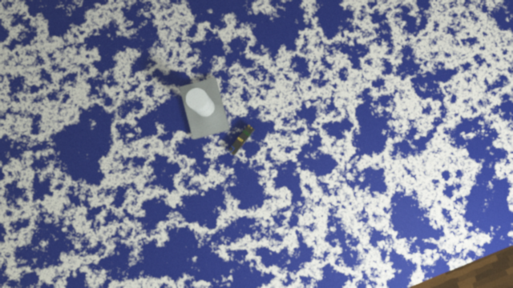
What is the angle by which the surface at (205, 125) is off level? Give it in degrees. 0°
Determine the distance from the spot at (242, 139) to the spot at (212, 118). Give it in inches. 3 inches
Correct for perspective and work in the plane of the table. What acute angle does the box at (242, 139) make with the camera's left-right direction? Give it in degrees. 52°
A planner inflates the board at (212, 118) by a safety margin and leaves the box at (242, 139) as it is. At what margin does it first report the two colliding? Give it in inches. 1 inch
